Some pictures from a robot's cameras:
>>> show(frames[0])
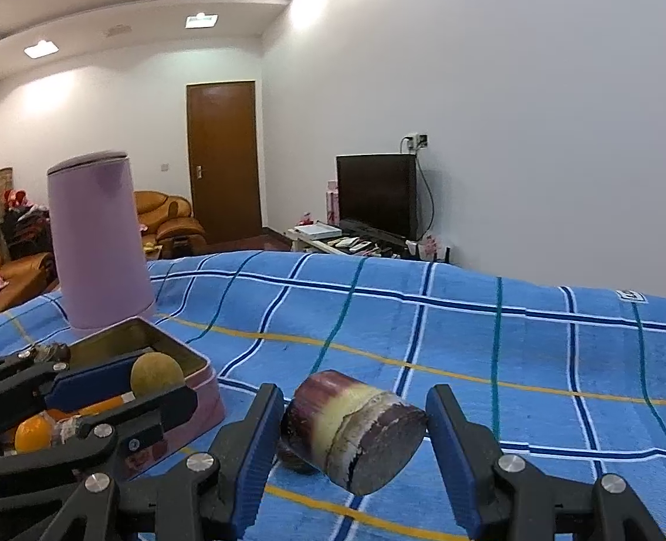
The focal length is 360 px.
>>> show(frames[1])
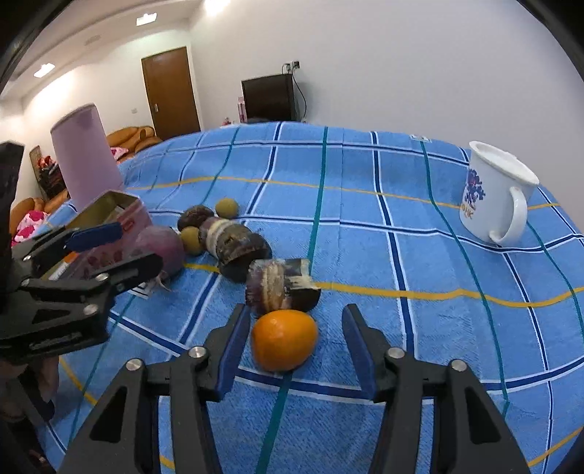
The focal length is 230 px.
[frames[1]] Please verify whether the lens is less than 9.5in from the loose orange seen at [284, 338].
yes
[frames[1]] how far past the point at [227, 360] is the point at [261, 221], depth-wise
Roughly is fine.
6in
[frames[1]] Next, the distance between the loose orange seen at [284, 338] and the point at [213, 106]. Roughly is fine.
150in
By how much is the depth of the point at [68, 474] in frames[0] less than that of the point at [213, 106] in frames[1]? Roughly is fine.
109in
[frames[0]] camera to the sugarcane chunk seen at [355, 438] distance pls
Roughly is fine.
4in
